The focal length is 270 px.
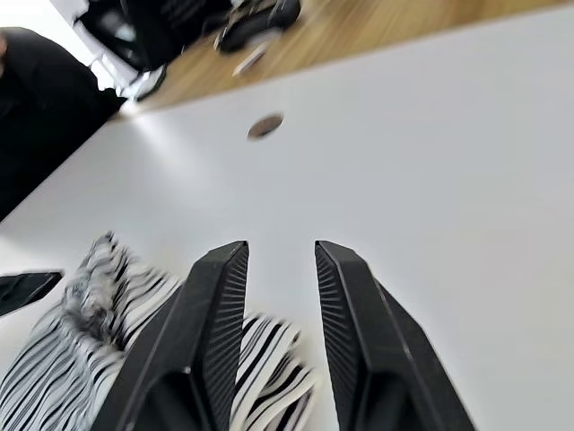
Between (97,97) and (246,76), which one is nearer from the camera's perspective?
(246,76)

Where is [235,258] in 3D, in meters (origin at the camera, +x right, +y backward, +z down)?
(-0.015, -0.079, 0.007)

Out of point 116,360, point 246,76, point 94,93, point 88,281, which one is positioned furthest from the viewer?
point 94,93

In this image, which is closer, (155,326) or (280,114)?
(155,326)

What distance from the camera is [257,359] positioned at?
0.154 metres

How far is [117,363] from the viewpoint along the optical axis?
0.605ft

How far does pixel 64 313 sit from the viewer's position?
0.246m

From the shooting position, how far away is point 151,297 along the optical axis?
23.0cm

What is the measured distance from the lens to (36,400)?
0.211m

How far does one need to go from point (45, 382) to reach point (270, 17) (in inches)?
26.75

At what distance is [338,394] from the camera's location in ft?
0.220

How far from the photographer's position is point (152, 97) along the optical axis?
2.400 feet

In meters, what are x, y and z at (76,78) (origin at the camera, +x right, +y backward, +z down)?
(-0.580, -0.751, -0.427)

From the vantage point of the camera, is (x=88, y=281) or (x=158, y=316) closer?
(x=158, y=316)

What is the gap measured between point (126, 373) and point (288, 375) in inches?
4.28

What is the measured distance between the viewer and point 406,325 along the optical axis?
6.0 cm

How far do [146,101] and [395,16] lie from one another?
625mm

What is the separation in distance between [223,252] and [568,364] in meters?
0.149

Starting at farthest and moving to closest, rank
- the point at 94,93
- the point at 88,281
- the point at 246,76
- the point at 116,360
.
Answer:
the point at 94,93
the point at 246,76
the point at 88,281
the point at 116,360

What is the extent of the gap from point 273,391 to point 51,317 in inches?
9.70

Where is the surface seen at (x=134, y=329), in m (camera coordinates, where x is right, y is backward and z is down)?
(-0.117, -0.210, 0.075)

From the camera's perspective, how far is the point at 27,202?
0.639 m

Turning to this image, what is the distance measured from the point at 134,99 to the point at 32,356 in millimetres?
756
